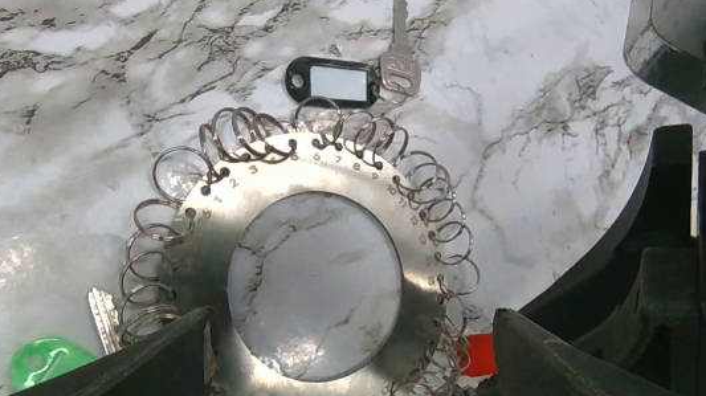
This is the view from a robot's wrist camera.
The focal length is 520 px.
1. Estimate the left/right move needed to align the gripper with the silver key at 400,68.
0.8in to the right
2. whats the distance gripper tips -> the green key at 44,359
4.7in
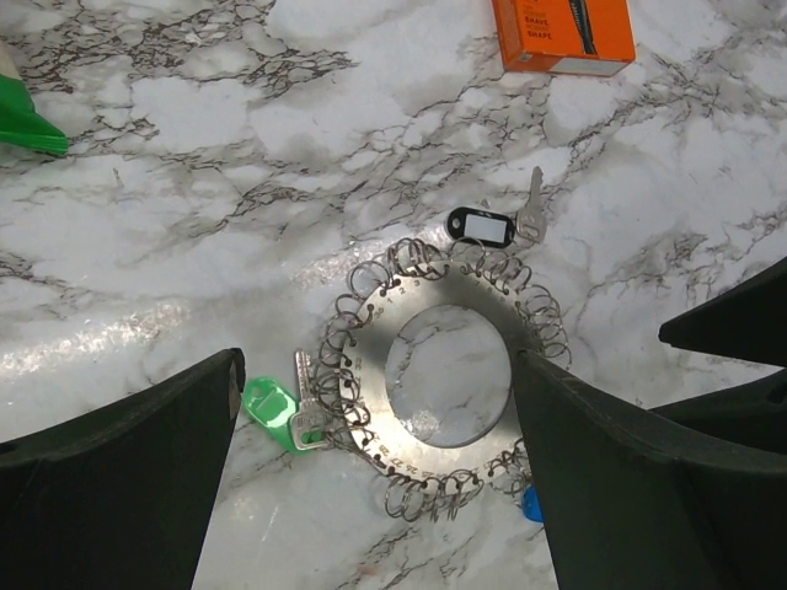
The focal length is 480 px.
3. Estimate the left/right move needed to align the gripper with the silver key at 531,220.
3.9in to the right
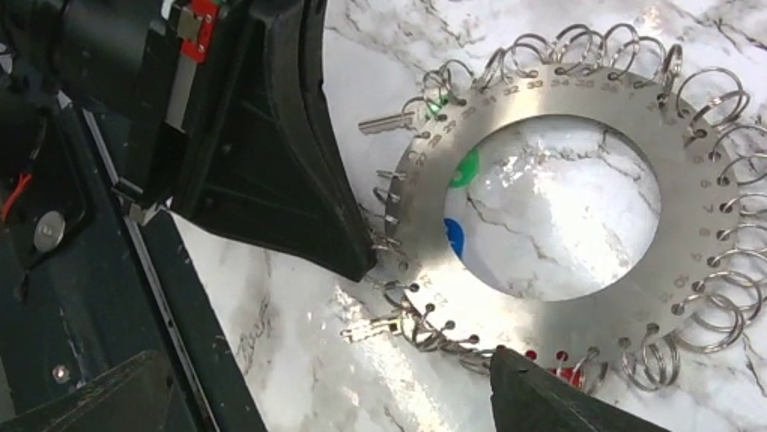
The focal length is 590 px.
4. Estimate the left/right move needed to align the gripper with the small key at 397,121.
1.3in to the right
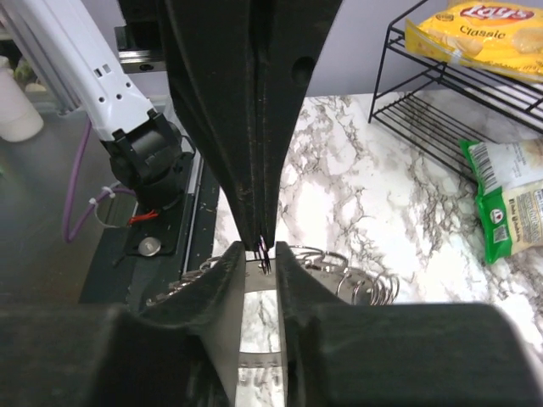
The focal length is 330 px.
5. Estimate the left/right move needed to align the gripper with the green packet at 507,170.
11.7in to the right
